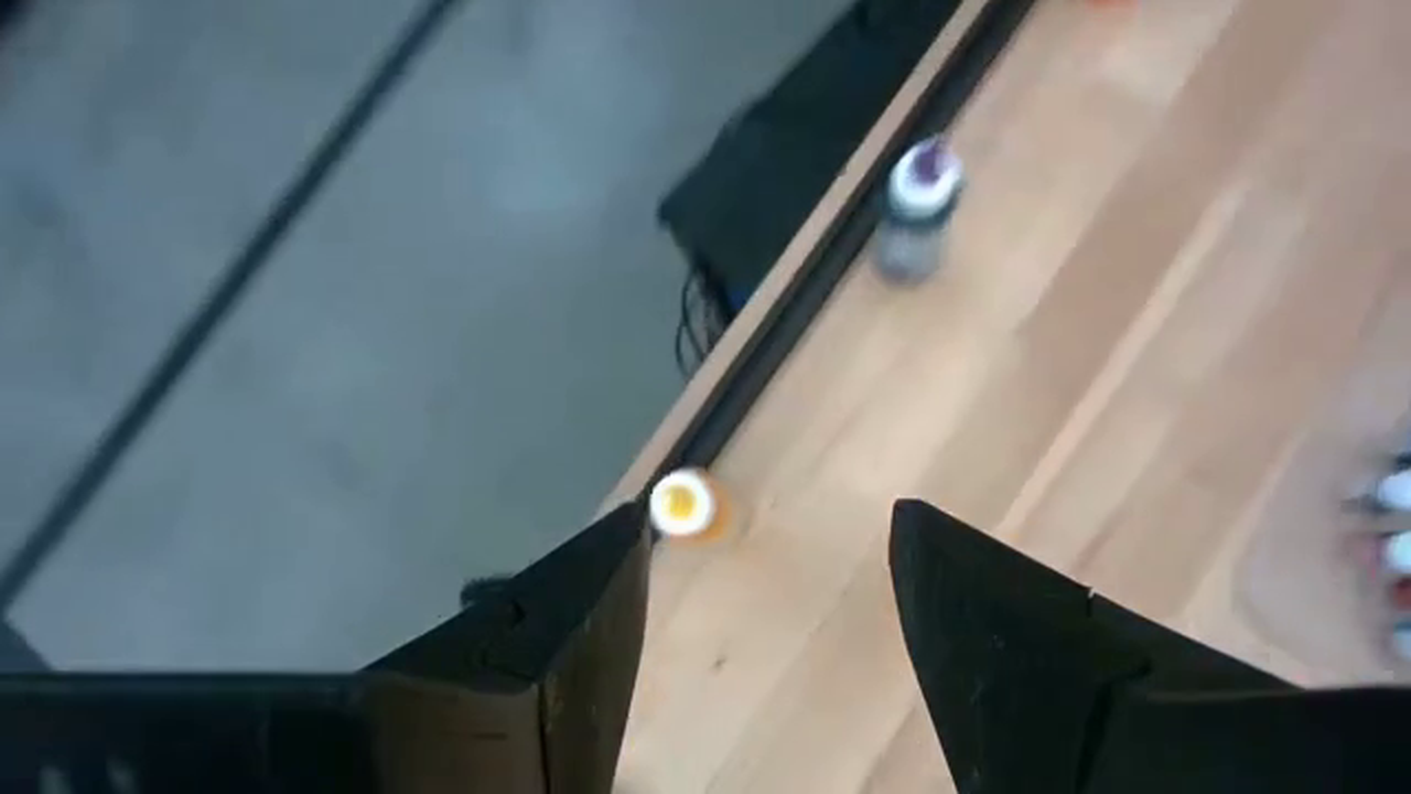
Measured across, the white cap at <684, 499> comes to 29 millimeters.
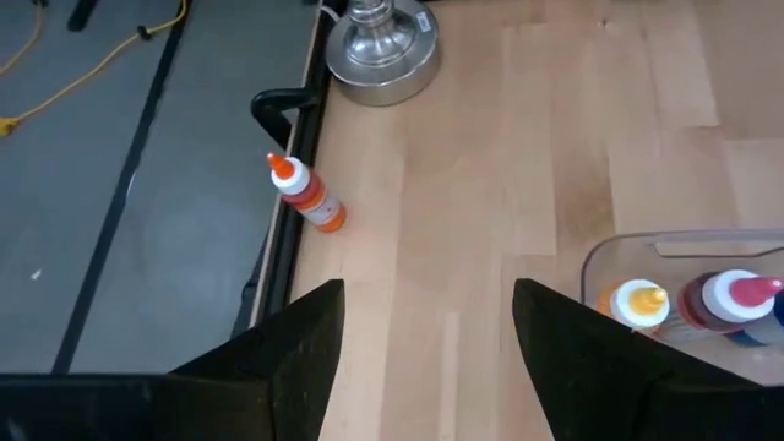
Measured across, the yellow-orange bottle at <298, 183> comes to 33 millimeters.
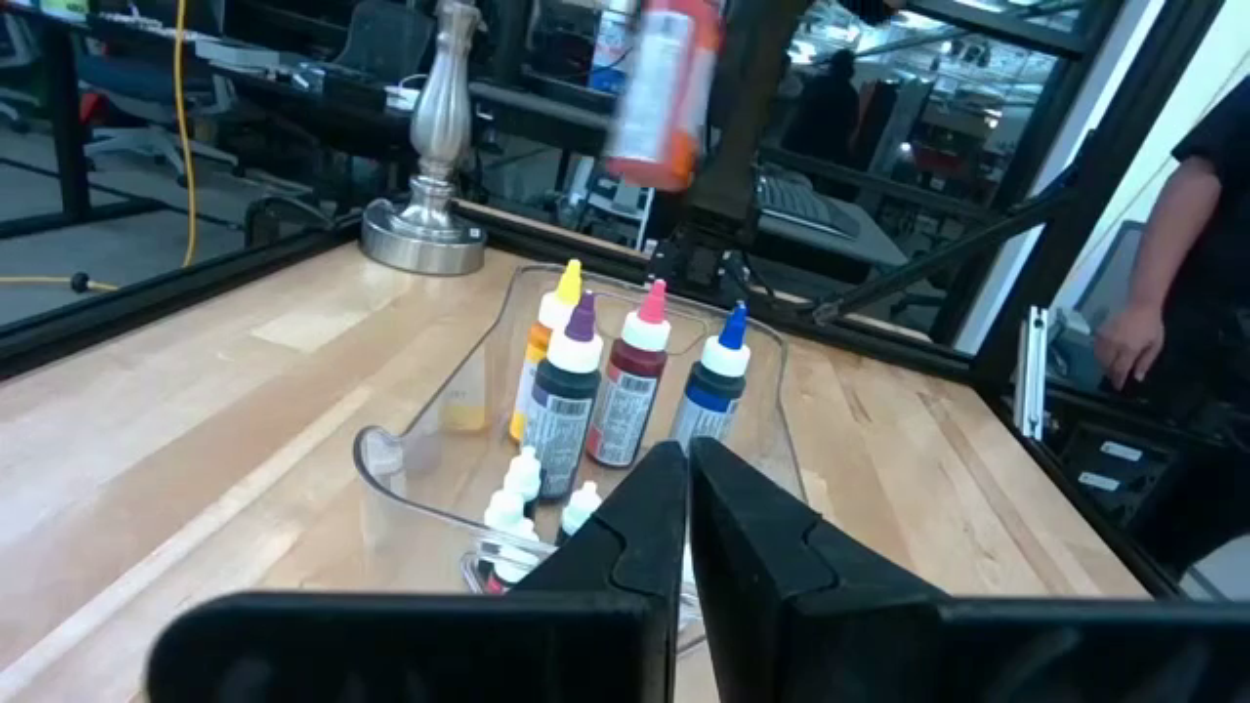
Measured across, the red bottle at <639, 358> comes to 33 millimeters.
